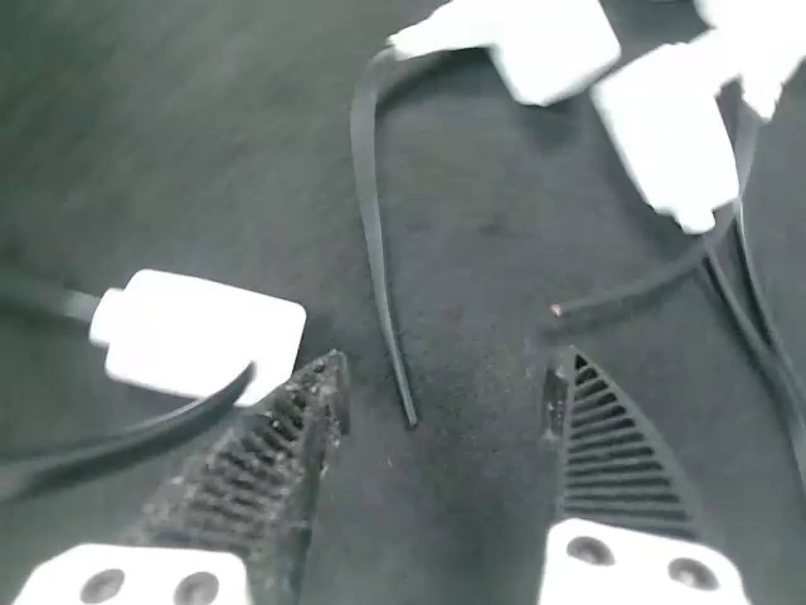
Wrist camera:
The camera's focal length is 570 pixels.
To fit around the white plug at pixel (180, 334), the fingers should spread 3.6 cm.
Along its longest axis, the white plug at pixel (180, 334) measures 6.2 cm.
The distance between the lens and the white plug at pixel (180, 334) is 17.9 cm.
